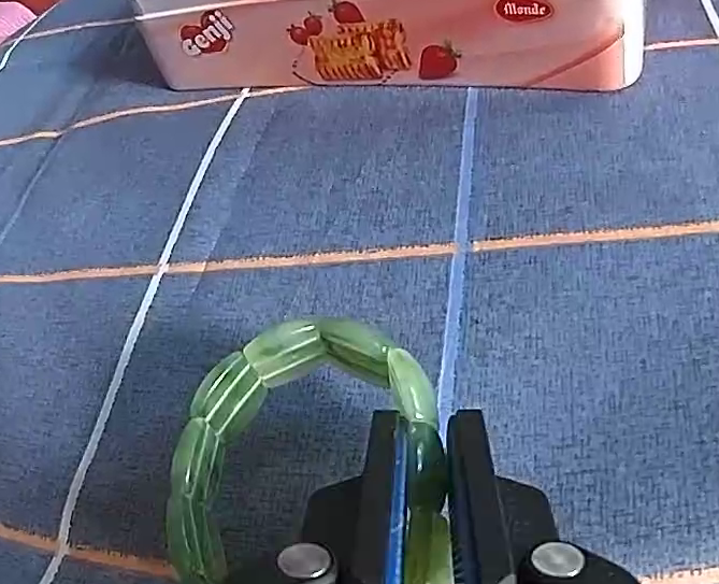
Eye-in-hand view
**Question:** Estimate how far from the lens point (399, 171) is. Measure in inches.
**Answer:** Around 7.8 inches.

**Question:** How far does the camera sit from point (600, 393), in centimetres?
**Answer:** 13.4 centimetres or so.

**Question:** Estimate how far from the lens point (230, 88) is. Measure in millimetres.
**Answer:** I'd say 257 millimetres.

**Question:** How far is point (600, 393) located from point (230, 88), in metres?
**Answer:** It's about 0.192 metres.

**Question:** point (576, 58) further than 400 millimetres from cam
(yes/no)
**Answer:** No

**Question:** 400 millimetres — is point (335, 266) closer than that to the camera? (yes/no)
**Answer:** Yes

